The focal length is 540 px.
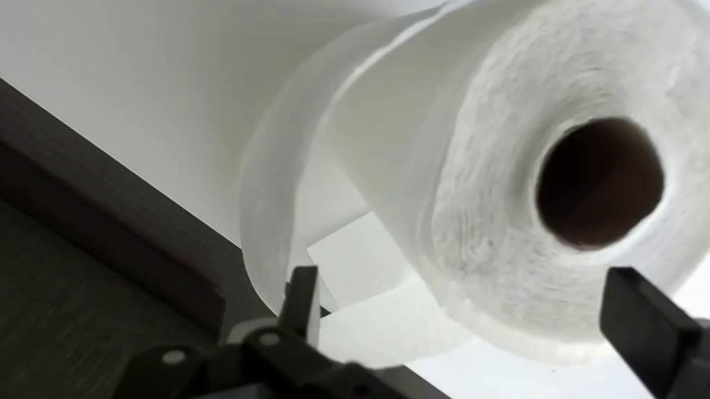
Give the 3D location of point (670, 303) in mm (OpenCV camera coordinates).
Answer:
(78, 26, 131)

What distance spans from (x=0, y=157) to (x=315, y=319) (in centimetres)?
107.4

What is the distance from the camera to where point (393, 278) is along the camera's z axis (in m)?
0.462

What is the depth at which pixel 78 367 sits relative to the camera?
0.793 meters

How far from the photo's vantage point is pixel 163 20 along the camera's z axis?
38.7cm

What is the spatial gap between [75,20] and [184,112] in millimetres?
91

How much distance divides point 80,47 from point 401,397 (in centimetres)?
38.2

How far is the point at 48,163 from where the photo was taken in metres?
1.076

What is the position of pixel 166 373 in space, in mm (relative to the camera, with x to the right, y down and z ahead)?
(-36, 33, 101)

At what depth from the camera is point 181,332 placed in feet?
2.959

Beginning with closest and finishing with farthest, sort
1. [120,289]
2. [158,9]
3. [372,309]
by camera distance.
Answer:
1. [158,9]
2. [372,309]
3. [120,289]

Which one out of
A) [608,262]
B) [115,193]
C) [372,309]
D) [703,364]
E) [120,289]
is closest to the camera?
[703,364]

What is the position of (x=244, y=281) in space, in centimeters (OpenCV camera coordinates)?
(-25.1, 18.9, 121.4)

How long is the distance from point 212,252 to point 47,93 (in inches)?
32.41

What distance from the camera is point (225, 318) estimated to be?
1.233 metres

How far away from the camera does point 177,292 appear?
1043 millimetres

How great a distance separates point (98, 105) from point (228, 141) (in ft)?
0.310

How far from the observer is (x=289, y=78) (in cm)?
41.2

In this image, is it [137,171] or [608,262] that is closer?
[608,262]

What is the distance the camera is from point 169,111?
1.334 ft

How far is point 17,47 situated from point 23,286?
50.6cm

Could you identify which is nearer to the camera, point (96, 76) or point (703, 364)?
point (703, 364)

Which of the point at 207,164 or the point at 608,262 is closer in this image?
the point at 608,262
